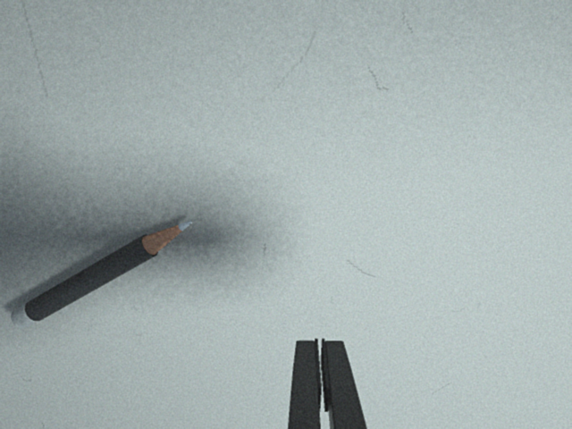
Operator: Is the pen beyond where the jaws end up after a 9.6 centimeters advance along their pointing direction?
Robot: no
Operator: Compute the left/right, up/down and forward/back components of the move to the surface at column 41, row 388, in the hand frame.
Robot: 13.2 centimeters to the left, 8.0 centimeters down, 5.1 centimeters forward
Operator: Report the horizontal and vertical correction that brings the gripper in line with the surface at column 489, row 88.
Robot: 6.0 centimeters to the right, 6.6 centimeters up
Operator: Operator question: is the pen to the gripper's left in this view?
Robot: yes
